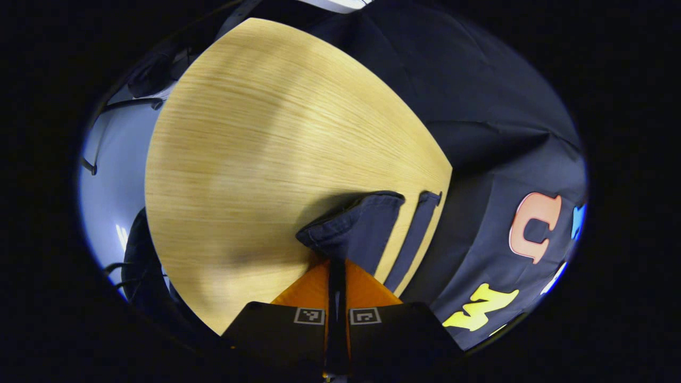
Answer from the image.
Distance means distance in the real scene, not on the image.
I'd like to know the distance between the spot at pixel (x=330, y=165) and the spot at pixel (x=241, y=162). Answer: 0.075 m
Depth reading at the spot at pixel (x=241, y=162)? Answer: 0.093 m
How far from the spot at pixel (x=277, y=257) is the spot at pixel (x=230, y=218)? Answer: 0.058 m
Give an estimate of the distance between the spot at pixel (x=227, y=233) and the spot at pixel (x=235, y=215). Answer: 0.016 m
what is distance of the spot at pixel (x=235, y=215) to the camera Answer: 0.098 m
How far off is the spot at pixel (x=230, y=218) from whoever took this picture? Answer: 0.096 m
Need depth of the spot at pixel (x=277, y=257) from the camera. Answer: 0.130 m
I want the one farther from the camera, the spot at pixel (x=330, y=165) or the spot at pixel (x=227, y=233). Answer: The spot at pixel (x=330, y=165)
